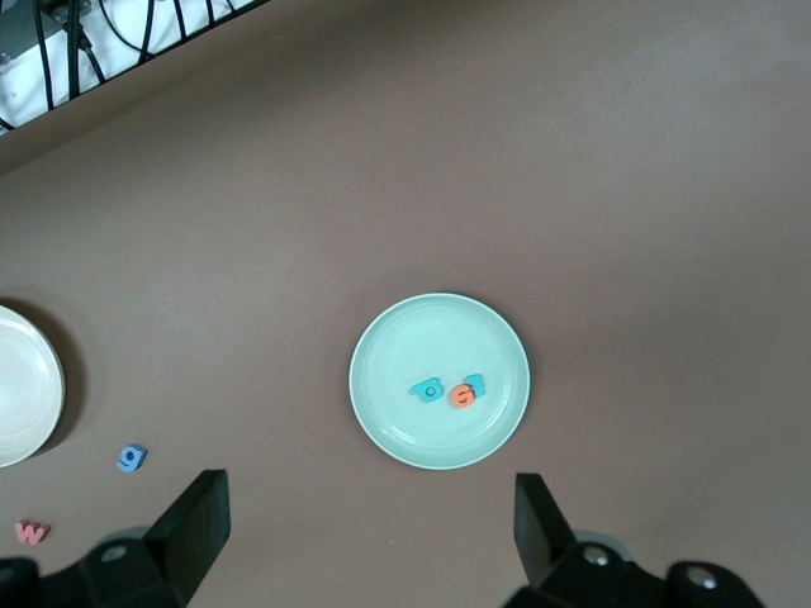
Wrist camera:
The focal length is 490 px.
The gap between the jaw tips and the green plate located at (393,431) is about 16.2 in.
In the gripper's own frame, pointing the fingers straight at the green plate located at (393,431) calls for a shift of 0.1 in to the left and 5.1 in down.
